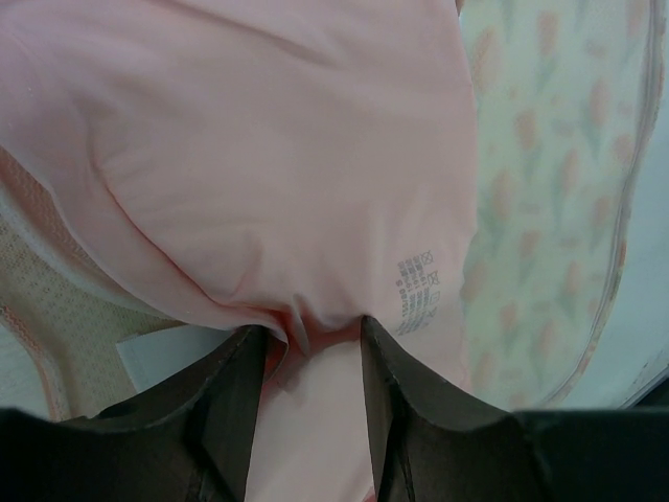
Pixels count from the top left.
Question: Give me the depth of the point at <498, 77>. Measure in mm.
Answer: Around 207 mm.

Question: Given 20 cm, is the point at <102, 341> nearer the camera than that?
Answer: Yes.

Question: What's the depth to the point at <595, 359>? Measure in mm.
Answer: Around 351 mm.

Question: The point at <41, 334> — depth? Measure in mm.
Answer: 127 mm, roughly.

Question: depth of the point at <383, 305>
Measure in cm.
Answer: I'd estimate 16.0 cm.

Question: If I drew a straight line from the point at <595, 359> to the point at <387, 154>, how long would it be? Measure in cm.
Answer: I get 31.0 cm.

